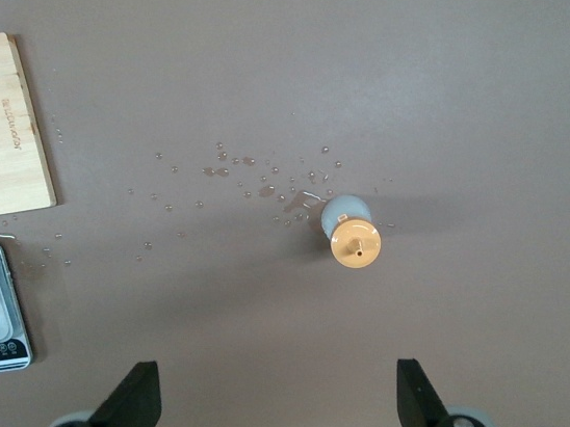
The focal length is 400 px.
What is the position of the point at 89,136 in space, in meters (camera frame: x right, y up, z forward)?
(-0.279, 0.110, 0.590)

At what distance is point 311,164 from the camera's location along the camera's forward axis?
22.50 inches

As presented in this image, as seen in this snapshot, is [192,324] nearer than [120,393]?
No

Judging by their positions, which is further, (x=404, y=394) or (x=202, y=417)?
(x=202, y=417)

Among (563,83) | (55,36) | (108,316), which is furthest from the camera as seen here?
(108,316)

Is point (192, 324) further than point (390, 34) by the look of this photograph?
Yes

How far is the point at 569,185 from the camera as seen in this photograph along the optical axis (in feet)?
1.791

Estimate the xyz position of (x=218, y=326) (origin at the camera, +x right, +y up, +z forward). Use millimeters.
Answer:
(-101, -174, 621)

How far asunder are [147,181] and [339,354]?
388 mm

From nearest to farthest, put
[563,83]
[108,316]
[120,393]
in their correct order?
[120,393], [563,83], [108,316]

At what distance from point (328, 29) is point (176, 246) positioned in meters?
0.375

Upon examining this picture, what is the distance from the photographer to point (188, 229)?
600 mm

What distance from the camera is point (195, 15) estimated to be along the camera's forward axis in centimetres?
55.2

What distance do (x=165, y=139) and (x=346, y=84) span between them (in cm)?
26.6

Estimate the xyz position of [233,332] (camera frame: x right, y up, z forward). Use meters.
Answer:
(-0.079, -0.184, 0.621)

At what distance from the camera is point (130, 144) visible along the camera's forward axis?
0.587 meters

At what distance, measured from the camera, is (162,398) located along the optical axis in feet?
2.124

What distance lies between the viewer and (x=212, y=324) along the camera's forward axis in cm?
62.1

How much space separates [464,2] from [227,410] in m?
0.693

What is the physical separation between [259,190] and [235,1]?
257mm

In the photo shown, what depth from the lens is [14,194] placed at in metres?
0.596

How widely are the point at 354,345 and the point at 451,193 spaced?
0.886ft

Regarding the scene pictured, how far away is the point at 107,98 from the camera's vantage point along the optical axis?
0.580 m
